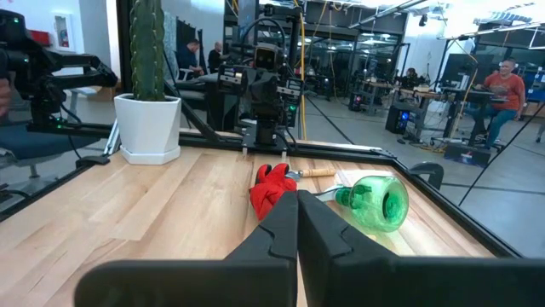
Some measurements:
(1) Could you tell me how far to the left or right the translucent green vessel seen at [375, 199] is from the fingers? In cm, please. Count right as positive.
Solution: 15.1
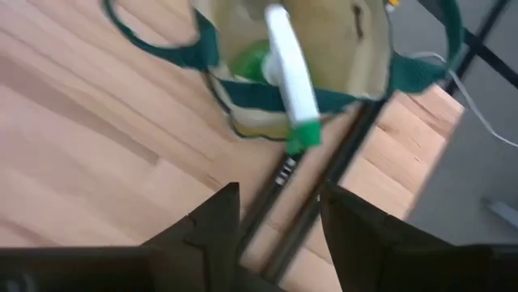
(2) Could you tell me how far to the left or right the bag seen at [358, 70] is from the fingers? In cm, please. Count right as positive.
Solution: 7.1
